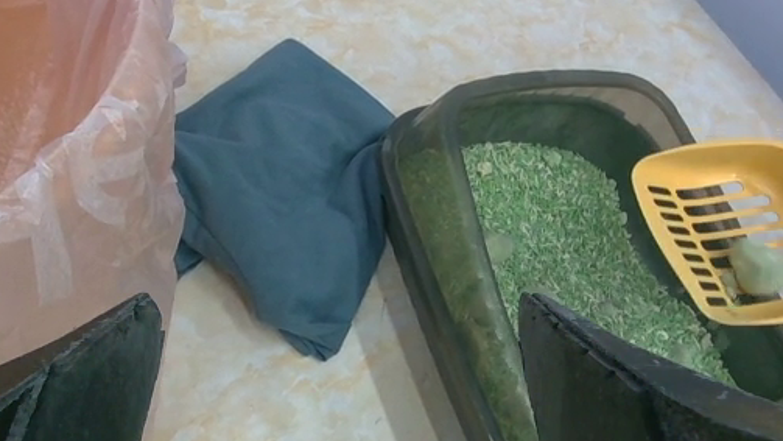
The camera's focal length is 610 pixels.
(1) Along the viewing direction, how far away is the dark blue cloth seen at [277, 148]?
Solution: 448 mm.
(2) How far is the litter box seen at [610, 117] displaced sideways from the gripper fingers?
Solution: Right: 223 mm.
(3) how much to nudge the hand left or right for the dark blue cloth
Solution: Left: 46 mm.
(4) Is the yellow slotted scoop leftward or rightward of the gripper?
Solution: Right.
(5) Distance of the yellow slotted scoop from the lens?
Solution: 338 mm.
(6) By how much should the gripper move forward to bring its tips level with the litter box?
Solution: 315 mm.
